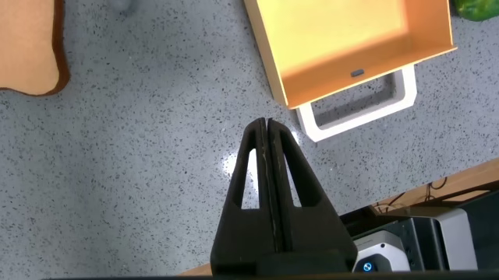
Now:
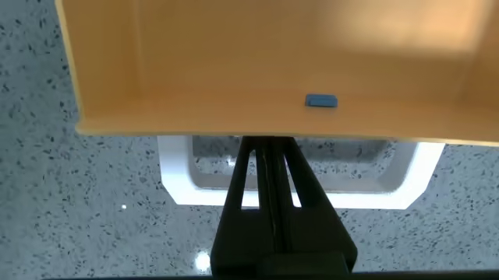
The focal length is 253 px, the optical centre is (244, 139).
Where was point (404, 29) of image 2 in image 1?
out of view
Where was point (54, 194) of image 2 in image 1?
[224, 145]
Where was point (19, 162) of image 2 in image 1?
[205, 130]
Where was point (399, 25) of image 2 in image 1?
out of view
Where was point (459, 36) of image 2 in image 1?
out of view
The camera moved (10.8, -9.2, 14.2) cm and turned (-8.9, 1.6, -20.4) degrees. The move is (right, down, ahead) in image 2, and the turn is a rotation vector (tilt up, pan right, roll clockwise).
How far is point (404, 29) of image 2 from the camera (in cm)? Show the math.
Same point in image 1: out of view, so can't triangulate
Estimated depth ~ 13.1 cm
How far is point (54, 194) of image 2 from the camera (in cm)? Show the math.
Same point in image 1: (224, 145)
Lens distortion: small
With the camera's turn undone = (224, 145) rotated by (8.9, -1.6, 20.4) degrees = (223, 98)
Parallax in x = 223 - 54 = 169 px
Pixels from centre = 223 - 244 = -21 px
Depth = (focal length * move right - pixels from centre * move ahead) / parallax = (253 * 10.8 - (-21) * 14.2) / 169 = (2732.4 - (-298.2)) / 169 = 3030.6 / 169 = 17.9 cm
